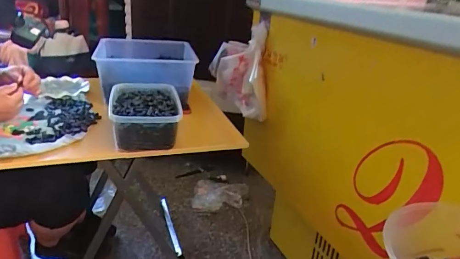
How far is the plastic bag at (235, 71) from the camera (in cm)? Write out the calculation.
Edges: (262, 21), (260, 121)
Physical size ≈ 32.8 cm
Size in the image = √((262 - 260)² + (121 - 21)²) = 100 px
Focal length ≈ 360 px
Depth = focal length × physical size / size in the image = 360 × 32.8 / 100 = 118.1 cm
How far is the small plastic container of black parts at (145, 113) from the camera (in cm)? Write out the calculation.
Edges: (108, 115), (182, 115)
Physical size ≈ 19.0 cm
Size in the image = 182 - 108 = 74 px
Depth = focal length × physical size / size in the image = 360 × 19.0 / 74 = 92.4 cm
